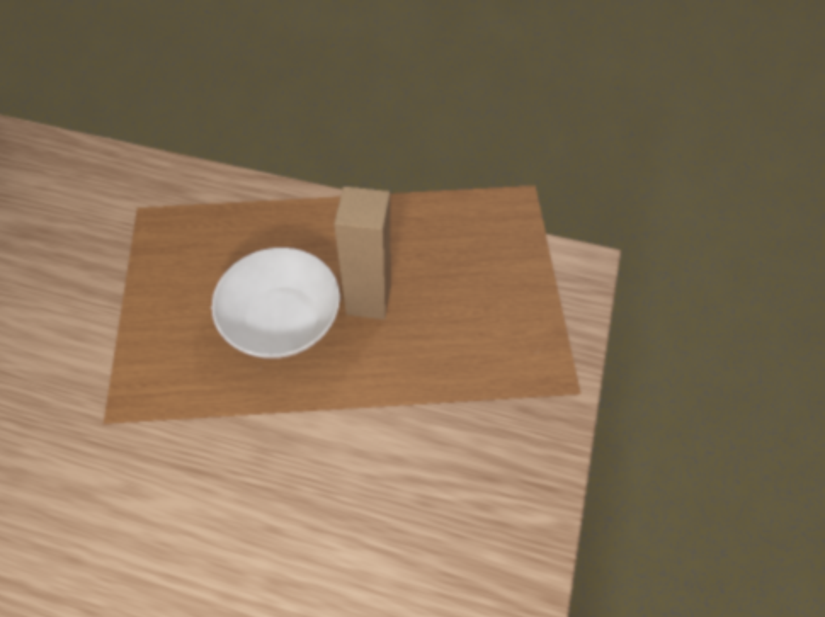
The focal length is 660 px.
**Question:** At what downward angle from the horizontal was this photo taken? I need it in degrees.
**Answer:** 59 deg.

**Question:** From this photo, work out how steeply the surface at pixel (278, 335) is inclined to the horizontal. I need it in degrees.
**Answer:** 0 deg.

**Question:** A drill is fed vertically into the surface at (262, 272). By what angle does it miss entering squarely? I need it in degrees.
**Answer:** 53 deg.

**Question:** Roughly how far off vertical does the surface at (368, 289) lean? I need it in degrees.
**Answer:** 0 deg.

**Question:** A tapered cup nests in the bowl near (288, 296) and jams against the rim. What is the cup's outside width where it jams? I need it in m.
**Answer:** 0.146 metres.

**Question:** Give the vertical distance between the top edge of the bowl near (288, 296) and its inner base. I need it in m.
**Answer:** 0.042 metres.

